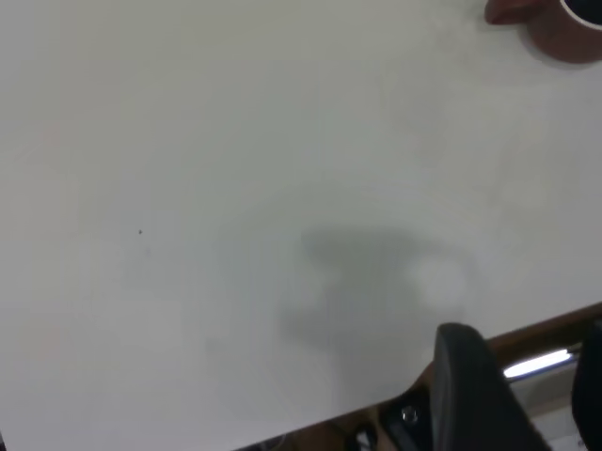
Prompt: How far off is the spot at pixel [88, 400] from whoever took this picture?
Response: 0.58 m

Prompt: How far off is the spot at pixel [375, 118] from whoever took this picture?
Response: 0.54 m

Prompt: How far off is the spot at pixel [389, 93] from whoever took this picture?
Response: 0.53 m

Prompt: How far off is the spot at pixel [298, 346] from whoever took this picture?
Response: 0.55 m

Prompt: How far off is the spot at pixel [348, 385] from whoever took this picture?
Response: 0.54 m

Prompt: How far off is the spot at pixel [39, 359] from whoever took this picture?
Response: 0.59 m

Prompt: How far does the spot at pixel [101, 238] lie from the point of view of this shot?
Response: 0.58 m

Prompt: Give the 3D distance separating the spot at pixel [298, 346] and the spot at pixel [375, 118].
Response: 0.23 m

